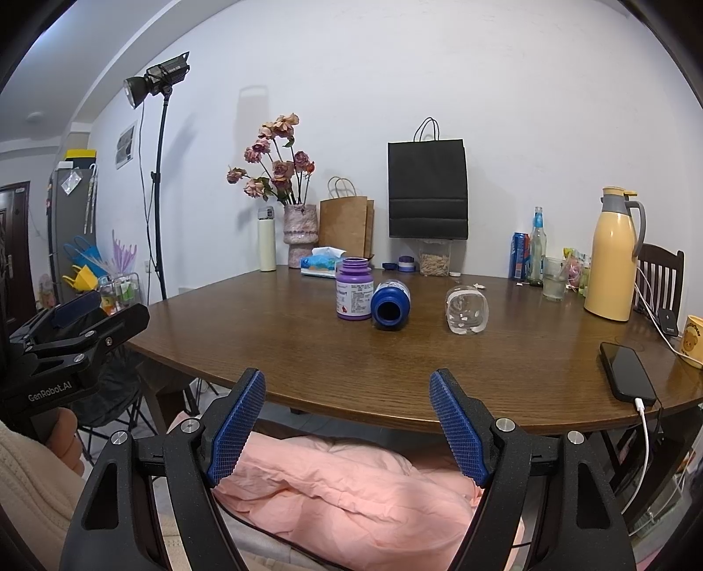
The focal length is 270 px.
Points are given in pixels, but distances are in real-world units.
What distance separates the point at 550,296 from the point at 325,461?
26.75 inches

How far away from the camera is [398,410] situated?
0.229 metres

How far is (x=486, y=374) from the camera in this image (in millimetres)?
277

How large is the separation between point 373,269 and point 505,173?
62.0 cm

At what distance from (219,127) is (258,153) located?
1.710ft

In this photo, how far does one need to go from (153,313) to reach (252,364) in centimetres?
36.8

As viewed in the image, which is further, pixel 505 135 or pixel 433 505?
pixel 505 135

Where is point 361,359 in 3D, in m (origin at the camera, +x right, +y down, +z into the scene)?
(0.016, 0.076, 0.327)

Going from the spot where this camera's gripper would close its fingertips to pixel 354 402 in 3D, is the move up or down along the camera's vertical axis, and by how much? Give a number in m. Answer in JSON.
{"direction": "down", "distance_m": 0.062}

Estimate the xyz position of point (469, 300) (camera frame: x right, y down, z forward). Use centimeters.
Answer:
(18.3, 0.4, 37.8)

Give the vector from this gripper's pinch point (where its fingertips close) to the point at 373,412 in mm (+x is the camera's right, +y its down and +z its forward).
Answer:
(22, 67, 97)

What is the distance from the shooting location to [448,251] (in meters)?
0.824

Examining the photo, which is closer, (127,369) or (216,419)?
(216,419)

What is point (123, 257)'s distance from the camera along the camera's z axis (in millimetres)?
1600

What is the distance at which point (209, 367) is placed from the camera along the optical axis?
296mm

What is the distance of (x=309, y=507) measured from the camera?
201 millimetres

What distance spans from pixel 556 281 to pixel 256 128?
51.32 inches

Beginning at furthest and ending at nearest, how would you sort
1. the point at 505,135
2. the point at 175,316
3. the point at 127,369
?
the point at 127,369 → the point at 505,135 → the point at 175,316

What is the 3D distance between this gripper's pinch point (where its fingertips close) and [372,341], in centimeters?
25.1

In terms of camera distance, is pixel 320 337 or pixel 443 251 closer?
pixel 320 337

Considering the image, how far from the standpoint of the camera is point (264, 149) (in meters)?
0.786

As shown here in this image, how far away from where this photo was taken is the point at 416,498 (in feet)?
0.587

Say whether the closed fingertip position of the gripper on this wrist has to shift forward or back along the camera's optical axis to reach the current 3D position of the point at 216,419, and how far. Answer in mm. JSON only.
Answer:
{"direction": "back", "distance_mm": 55}

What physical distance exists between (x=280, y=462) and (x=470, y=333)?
322mm

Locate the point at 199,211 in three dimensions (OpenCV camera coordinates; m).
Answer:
(-0.793, -0.461, 1.232)

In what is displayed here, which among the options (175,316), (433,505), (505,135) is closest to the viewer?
(433,505)

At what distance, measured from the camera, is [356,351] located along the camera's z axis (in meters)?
0.347
